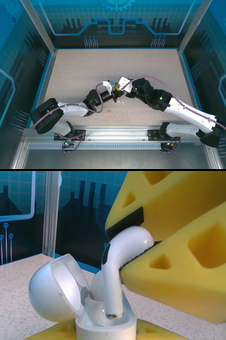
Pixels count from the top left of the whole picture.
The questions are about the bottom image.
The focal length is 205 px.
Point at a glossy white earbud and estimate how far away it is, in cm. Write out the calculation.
Location: (121, 265)
Opposite edges: (104, 303), (138, 226)
Size in the image = sqrt((138 - 104)^2 + (303 - 226)^2) = 84 px
True size: about 2.8 cm
Depth = focal length * true size / size in the image = 205 * 2.8 / 84 = 6.8 cm
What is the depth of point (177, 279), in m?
0.05
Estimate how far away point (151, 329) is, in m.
0.08
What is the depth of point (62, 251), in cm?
85.1
